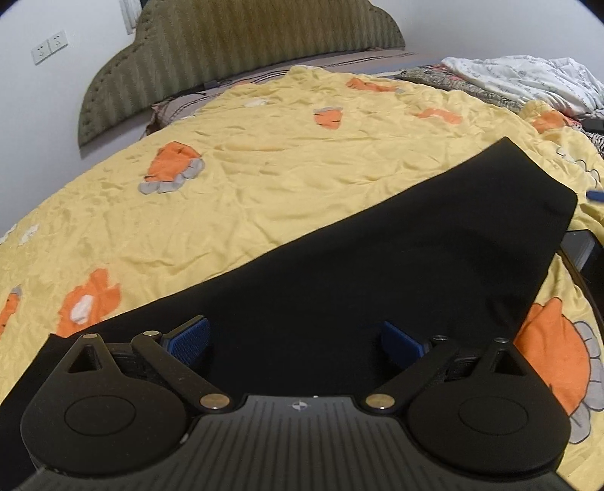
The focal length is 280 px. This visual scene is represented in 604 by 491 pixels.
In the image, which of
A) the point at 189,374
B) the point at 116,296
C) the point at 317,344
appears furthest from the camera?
the point at 116,296

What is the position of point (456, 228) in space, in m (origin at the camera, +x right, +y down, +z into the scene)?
(0.125, -0.020, 0.199)

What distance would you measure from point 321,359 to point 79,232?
0.37 m

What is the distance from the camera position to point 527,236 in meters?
0.18

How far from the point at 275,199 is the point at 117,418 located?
0.24 meters

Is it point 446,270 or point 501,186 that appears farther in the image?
point 501,186

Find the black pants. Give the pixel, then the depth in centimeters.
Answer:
(378, 272), 18.1 centimeters

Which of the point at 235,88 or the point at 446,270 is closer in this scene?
the point at 446,270

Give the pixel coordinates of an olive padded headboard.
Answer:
(227, 49)

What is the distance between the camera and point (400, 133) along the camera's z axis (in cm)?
34.4

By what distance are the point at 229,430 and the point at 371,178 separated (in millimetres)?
267

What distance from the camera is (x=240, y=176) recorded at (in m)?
0.32

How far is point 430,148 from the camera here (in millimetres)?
303

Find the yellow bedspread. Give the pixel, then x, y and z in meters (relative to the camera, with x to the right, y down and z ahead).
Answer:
[264,170], at (-0.040, -0.097, 0.316)

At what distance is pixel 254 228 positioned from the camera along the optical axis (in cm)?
24.6

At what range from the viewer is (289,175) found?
0.30 meters

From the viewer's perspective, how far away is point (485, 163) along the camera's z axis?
25.4 cm

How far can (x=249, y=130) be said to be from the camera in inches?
16.77

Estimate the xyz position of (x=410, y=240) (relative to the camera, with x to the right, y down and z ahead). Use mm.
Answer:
(83, -10, 198)

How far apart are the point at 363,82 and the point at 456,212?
0.60 metres

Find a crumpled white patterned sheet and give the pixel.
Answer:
[529, 79]
